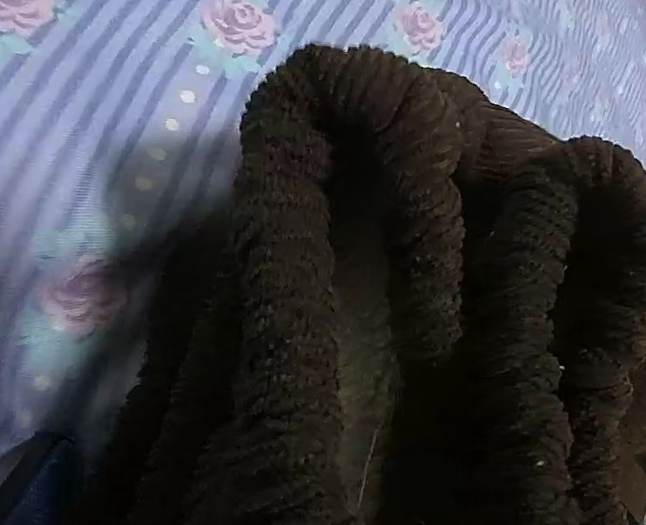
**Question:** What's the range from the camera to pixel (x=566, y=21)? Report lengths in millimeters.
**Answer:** 329

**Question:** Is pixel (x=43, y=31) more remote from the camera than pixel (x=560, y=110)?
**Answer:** no

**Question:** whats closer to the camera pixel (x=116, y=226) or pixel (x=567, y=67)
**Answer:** pixel (x=116, y=226)

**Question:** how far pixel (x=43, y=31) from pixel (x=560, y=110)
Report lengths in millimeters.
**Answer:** 274

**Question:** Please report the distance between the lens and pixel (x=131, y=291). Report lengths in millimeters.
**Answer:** 113

